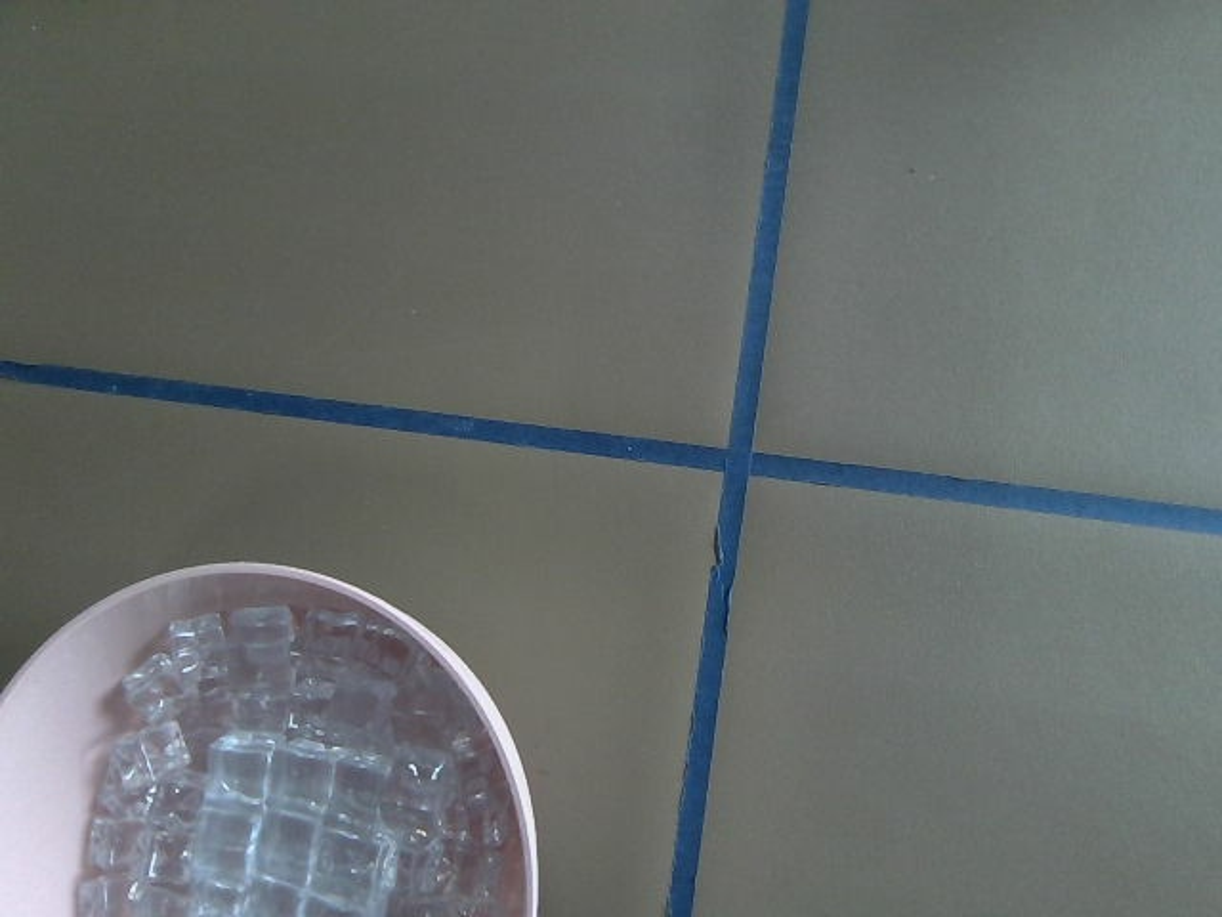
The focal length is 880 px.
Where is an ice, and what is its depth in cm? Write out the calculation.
Location: (287, 835)
Endpoints: (278, 879), (291, 812)
Apparent size = sqrt((291 - 278)^2 + (879 - 812)^2) = 68 px
Physical size ≈ 2.4 cm
Depth = focal length * physical size / apparent size = 880 * 2.4 / 68 = 31.1 cm
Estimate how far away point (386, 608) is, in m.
0.287
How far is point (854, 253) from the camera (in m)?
0.382
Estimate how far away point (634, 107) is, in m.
0.400
